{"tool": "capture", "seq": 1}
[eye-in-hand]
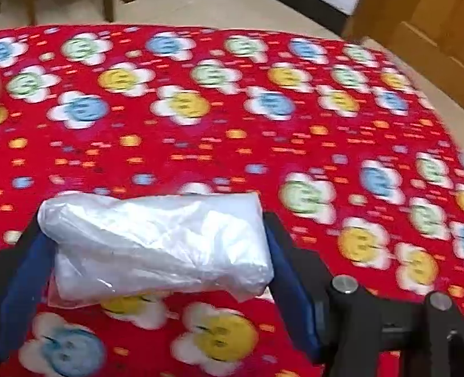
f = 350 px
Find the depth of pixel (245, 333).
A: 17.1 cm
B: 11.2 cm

A

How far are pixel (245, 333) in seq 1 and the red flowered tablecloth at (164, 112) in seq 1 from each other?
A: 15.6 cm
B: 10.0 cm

A

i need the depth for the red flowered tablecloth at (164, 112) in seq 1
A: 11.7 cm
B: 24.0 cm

B

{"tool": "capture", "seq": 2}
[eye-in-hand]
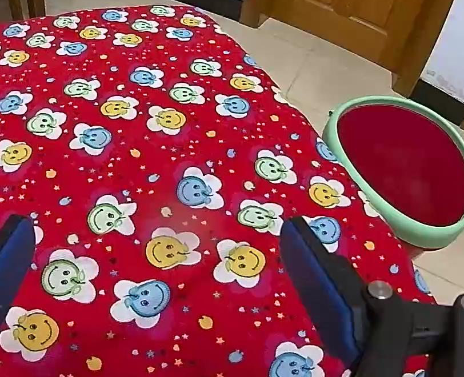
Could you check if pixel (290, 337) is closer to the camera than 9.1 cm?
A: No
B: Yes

A

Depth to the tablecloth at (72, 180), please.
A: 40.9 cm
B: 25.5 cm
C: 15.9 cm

B

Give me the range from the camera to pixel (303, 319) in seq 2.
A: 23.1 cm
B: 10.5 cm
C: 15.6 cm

A

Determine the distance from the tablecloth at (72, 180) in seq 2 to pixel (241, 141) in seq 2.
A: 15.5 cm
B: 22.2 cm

A

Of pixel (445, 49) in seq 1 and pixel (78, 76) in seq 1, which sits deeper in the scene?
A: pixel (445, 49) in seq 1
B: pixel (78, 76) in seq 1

A

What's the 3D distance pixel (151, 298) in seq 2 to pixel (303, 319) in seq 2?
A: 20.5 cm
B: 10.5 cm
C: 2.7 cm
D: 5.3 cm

B

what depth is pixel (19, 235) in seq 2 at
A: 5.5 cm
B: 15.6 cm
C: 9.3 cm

C

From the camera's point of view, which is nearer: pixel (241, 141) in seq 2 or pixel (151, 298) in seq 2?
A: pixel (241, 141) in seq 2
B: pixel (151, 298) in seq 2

B

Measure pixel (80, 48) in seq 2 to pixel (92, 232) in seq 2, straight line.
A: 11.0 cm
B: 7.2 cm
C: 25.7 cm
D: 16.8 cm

C

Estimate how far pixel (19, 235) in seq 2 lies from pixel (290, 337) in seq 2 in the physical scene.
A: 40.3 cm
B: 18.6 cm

B

